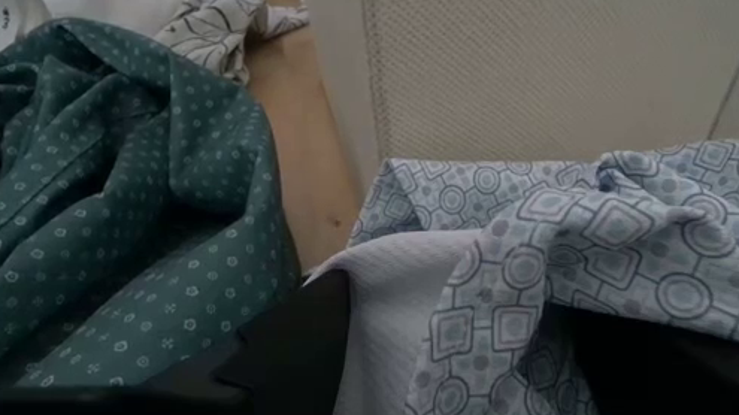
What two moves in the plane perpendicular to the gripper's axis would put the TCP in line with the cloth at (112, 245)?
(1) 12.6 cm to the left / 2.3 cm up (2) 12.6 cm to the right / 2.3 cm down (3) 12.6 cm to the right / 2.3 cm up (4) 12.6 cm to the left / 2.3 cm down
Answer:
4
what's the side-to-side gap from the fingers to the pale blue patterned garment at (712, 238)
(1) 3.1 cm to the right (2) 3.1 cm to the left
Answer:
1
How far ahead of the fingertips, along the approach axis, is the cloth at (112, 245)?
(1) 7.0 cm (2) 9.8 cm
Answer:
1
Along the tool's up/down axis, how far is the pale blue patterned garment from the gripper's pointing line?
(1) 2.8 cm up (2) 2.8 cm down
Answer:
1
